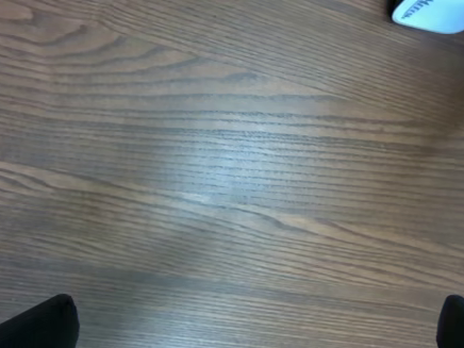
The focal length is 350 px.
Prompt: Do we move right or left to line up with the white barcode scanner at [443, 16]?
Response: right

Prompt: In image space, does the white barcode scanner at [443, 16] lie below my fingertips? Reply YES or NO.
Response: NO

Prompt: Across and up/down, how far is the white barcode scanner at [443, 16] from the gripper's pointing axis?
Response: right 0.184 metres and up 0.079 metres

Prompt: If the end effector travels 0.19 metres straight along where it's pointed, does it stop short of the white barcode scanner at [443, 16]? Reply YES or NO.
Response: YES

